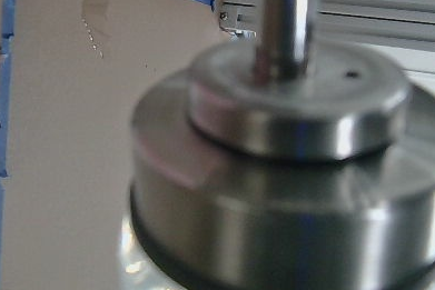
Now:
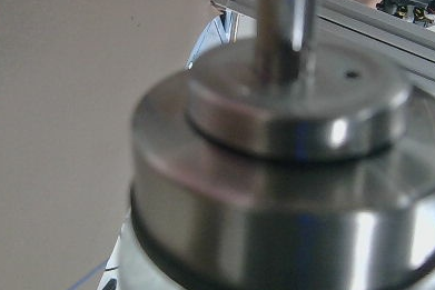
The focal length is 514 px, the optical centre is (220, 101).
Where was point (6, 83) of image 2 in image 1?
[42, 161]
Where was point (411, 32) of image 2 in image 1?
[423, 4]
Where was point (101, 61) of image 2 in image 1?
[128, 114]
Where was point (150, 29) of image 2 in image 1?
[167, 71]
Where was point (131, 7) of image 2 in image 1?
[143, 56]
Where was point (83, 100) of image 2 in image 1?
[121, 155]
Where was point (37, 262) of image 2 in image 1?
out of view
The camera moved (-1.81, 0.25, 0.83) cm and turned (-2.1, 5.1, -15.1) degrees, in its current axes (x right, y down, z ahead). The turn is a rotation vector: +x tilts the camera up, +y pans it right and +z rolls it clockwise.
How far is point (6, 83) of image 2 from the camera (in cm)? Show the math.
In image 1: (42, 161)
Lens distortion: small
With the camera's turn undone = (42, 161) rotated by (2.1, -5.1, 15.1) degrees = (-18, 88)
Shift in x = -18 - 6 = -24 px
Pixels from centre = -18 - 220 = -238 px
Depth = (focal length * move right - pixels from centre * move ahead) / shift = (514 * (-1.81) - (-238) * 0.83) / (-24) = (-930.34 - (-197.54)) / (-24) = -732.8 / (-24) = 30.5 cm
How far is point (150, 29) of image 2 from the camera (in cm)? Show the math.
In image 1: (167, 71)
Lens distortion: small
With the camera's turn undone = (167, 71) rotated by (2.1, -5.1, 15.1) degrees = (133, 33)
Shift in x = 133 - 150 = -17 px
Pixels from centre = 133 - 220 = -87 px
Depth = (focal length * move right - pixels from centre * move ahead) / shift = (514 * (-1.81) - (-87) * 0.83) / (-17) = (-930.34 - (-72.21)) / (-17) = -858.13 / (-17) = 50.5 cm
